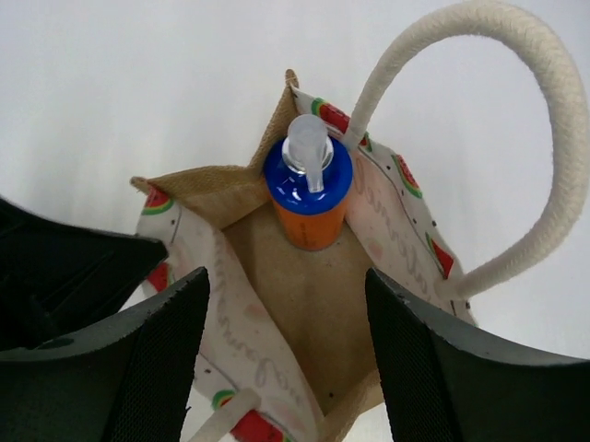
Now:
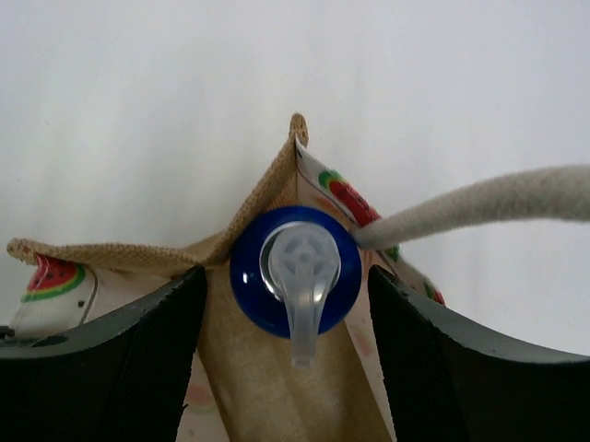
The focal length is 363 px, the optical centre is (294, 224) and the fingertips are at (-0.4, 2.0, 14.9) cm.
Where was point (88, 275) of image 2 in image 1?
[179, 200]
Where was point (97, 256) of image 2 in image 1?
[180, 182]
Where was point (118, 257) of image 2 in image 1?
[193, 182]
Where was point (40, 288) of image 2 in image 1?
[151, 206]
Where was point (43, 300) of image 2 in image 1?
[153, 215]
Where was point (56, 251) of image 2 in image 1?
[157, 181]
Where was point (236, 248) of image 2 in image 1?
[266, 165]
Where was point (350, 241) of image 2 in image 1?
[340, 145]
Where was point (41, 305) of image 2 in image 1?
[151, 218]
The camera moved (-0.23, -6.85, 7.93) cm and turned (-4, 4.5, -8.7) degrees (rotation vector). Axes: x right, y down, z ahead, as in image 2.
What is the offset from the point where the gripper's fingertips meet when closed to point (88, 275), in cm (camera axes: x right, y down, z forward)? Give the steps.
Match in image 1: (179, 200)
Lens distortion: small
With the camera's turn undone = (179, 200) rotated by (4, -4.5, 8.7) degrees = (153, 153)
Shift in y = 153 - 275 = -122 px
Pixels from centre = 153 - 224 = -71 px
Depth = (focal length · move down - pixels from centre · move ahead) / shift = (363 · (-6.85) - (-71) · 7.93) / (-122) = (-2486.55 - (-563.03)) / (-122) = -1923.52 / (-122) = 15.8 cm
Right of the camera ≈ -9.1 cm
Down from the camera ≈ 2.3 cm
From the fingertips = (right, down, depth) - fingertips = (-9.1, 2.3, 15.8) - (-0.4, 2.0, 14.9) = (-8.7, 0.3, 0.9) cm
Between the fingers? no
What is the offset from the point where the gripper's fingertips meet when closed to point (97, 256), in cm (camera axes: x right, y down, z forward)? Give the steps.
Match in image 1: (180, 182)
Lens distortion: small
With the camera's turn undone = (180, 182) rotated by (4, -4.5, 8.7) degrees = (156, 135)
Shift in y = 135 - 256 = -121 px
Pixels from centre = 135 - 224 = -89 px
Depth = (focal length · move down - pixels from centre · move ahead) / shift = (363 · (-6.85) - (-89) · 7.93) / (-121) = (-2486.55 - (-705.77)) / (-121) = -1780.78 / (-121) = 14.7 cm
Right of the camera = (x - centre x) · depth / focal length = (97 - 294) · 14.7 / 363 = -8.0 cm
Down from the camera = (y - centre y) · depth / focal length = (256 - 224) · 14.7 / 363 = 1.3 cm
From the fingertips = (right, down, depth) - fingertips = (-8.0, 1.3, 14.7) - (-0.4, 2.0, 14.9) = (-7.6, -0.7, -0.2) cm
Between the fingers? no
